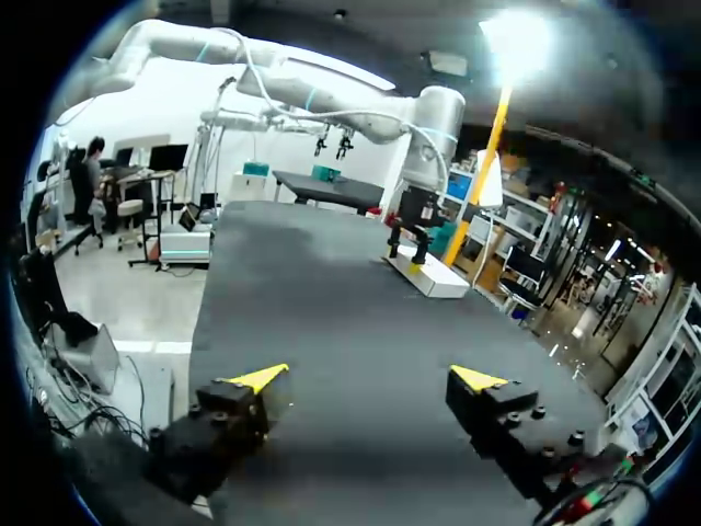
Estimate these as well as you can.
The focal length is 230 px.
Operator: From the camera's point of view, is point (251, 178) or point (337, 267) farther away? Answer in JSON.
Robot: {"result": "point (251, 178)"}
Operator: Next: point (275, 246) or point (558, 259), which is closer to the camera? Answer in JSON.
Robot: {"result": "point (275, 246)"}
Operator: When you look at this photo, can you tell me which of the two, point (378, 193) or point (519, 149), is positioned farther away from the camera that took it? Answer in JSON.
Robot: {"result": "point (519, 149)"}
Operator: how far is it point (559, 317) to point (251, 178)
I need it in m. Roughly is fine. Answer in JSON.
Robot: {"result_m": 5.8}
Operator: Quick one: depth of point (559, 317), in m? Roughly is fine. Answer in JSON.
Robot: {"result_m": 3.4}
